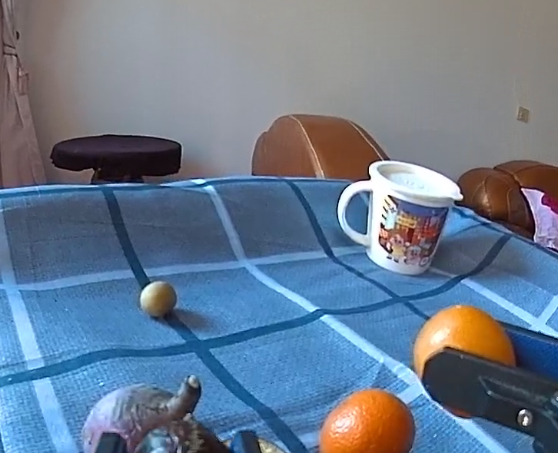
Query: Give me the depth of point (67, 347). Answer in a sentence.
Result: The estimated depth of point (67, 347) from the camera is 25.6 cm.
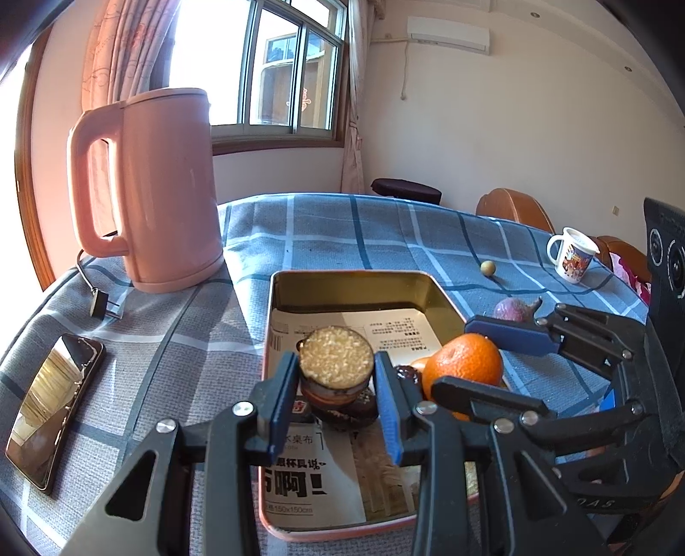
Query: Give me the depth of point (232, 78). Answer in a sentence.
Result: The estimated depth of point (232, 78) from the camera is 95.7 cm.
